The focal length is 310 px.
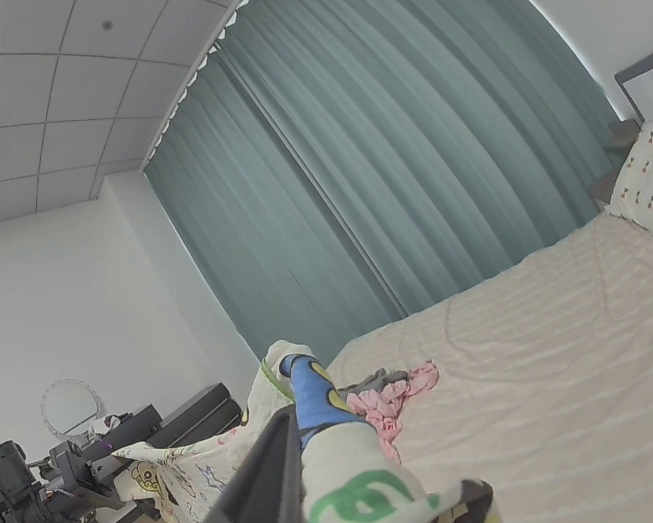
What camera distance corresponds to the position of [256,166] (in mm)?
2269

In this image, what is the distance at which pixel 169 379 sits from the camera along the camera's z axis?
8.711 feet

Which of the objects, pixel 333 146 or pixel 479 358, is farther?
pixel 333 146

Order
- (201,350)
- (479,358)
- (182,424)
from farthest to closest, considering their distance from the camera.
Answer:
1. (201,350)
2. (182,424)
3. (479,358)

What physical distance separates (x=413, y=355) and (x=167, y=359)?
8.111ft

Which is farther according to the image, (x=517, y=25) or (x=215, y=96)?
(x=215, y=96)

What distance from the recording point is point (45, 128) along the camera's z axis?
1.657m

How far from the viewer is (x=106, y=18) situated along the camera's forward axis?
51.62 inches

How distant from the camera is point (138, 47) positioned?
167.9 centimetres

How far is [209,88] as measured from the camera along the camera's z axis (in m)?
2.256

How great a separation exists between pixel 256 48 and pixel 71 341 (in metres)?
2.855

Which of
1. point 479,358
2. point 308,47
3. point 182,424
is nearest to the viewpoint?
point 479,358

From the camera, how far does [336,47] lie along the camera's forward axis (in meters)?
1.692

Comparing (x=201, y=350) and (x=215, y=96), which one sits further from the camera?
(x=201, y=350)

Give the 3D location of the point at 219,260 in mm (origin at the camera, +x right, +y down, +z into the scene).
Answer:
(-997, -3, 2816)

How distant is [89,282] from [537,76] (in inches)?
147.52

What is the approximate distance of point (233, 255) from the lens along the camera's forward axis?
8.854ft

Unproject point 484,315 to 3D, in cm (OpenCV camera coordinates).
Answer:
(62.1, 21.4, 115.8)

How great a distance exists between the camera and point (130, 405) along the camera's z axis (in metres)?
2.293

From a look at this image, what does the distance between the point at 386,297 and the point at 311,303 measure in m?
0.634

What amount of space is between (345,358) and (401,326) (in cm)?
36.8

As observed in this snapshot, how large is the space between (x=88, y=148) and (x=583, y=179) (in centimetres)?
359.6

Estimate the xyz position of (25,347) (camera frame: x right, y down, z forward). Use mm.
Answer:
(-2455, 756, 1835)
